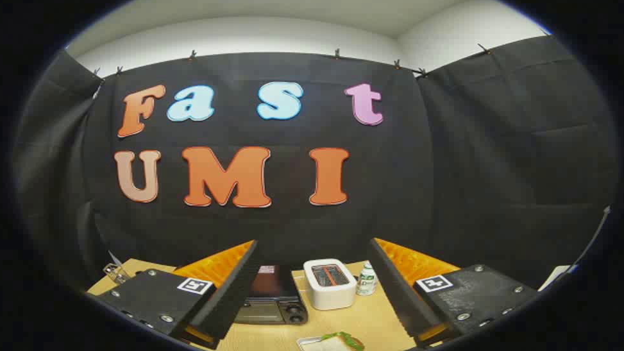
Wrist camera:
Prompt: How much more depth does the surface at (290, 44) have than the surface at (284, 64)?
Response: Depth difference is 62.1cm.

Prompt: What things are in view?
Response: Gripper jaws, wooden table, white container, small bottle, black appliance, green item, black curtains, colorful letters

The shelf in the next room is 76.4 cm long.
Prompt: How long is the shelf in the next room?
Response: The shelf in the next room is 76.4 cm long.

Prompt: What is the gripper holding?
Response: Nothing

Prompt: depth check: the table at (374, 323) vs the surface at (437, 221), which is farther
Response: That would be the surface at (437, 221).

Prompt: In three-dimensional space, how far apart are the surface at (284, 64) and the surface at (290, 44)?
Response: About 92.6cm.

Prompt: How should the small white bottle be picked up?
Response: Grip it gently around its sides and keep it upright.

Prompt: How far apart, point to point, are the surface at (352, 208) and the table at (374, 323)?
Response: Straight line: 50.7cm.

